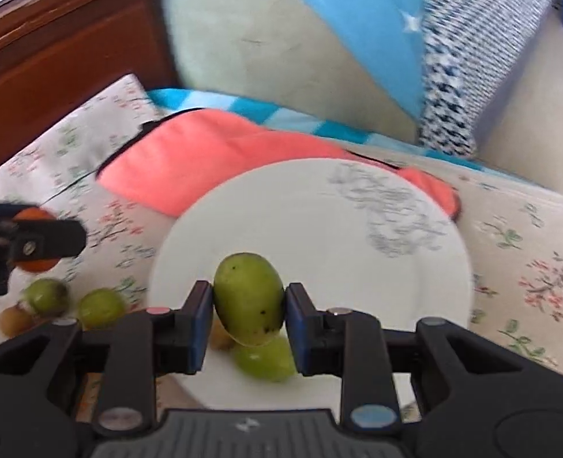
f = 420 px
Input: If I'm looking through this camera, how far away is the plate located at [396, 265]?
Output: Roughly 27.7 centimeters.
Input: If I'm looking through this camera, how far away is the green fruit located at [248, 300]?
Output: Roughly 13.7 centimeters.
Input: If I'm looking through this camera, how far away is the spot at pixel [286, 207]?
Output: Roughly 31.8 centimeters.
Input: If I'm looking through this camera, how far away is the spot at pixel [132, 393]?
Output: Roughly 6.4 centimeters.
